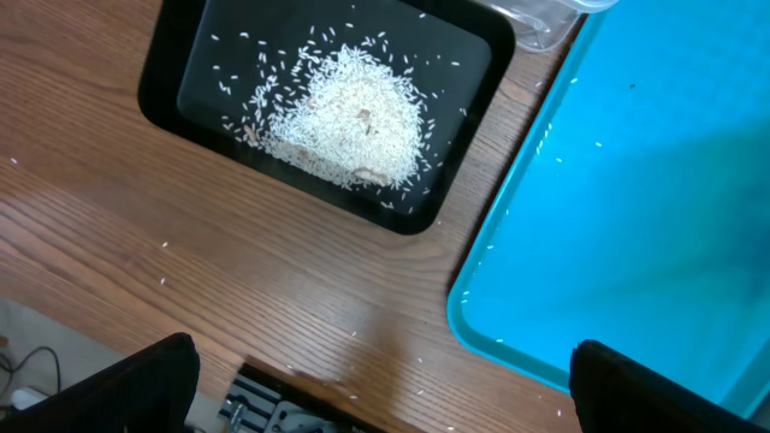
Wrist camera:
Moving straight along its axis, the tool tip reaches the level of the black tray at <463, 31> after 11 in.
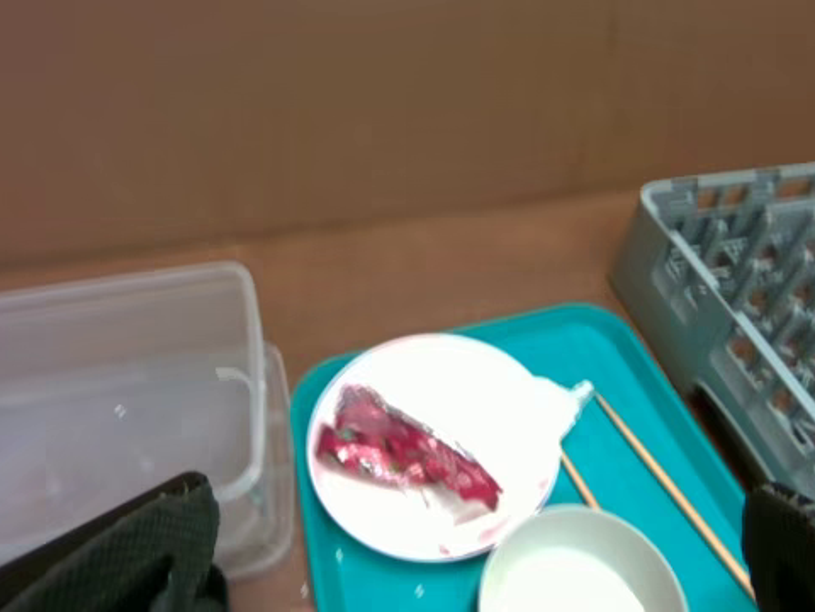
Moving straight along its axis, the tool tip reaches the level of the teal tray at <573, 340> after 15 in.
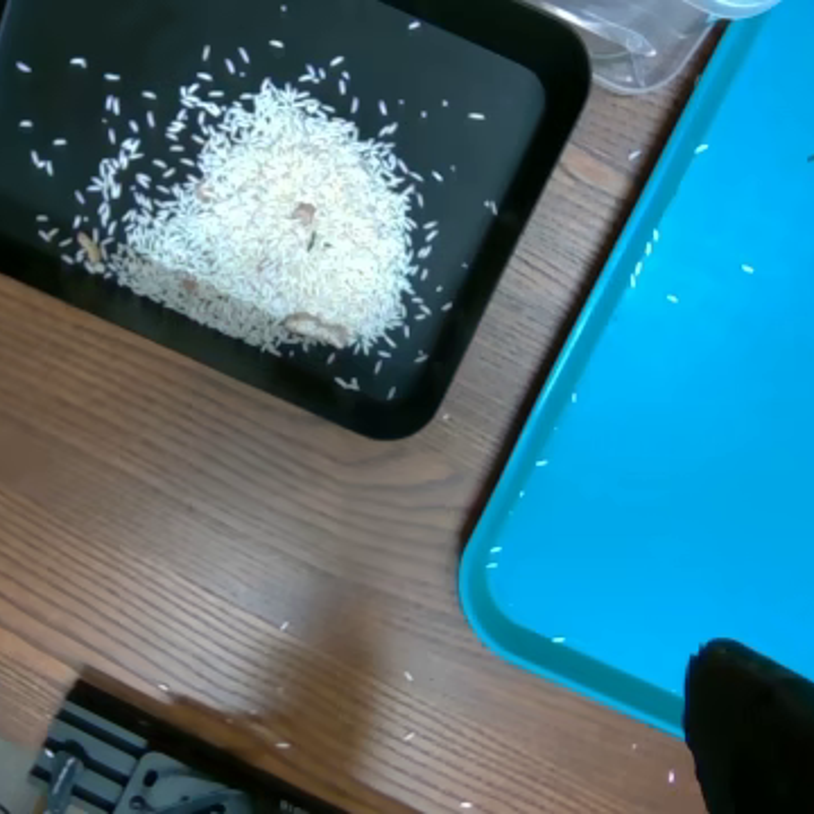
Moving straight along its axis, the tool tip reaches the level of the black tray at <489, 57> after 11 in.
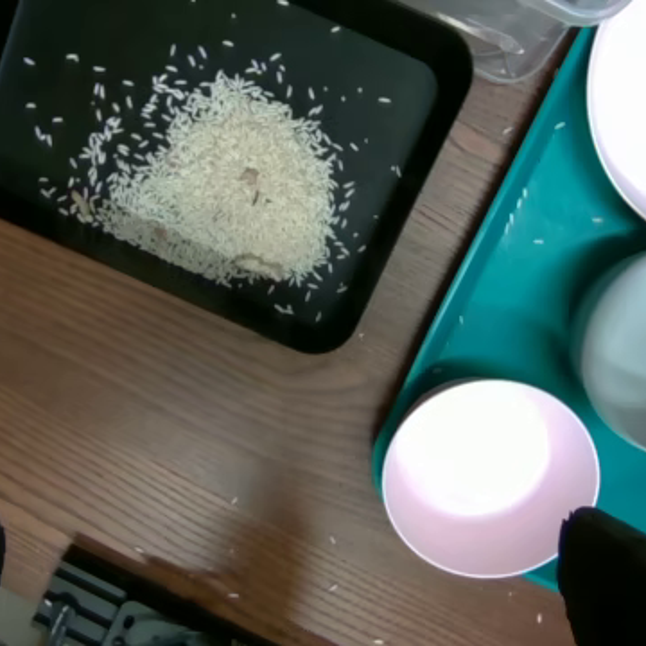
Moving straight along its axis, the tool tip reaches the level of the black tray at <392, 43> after 11 in.
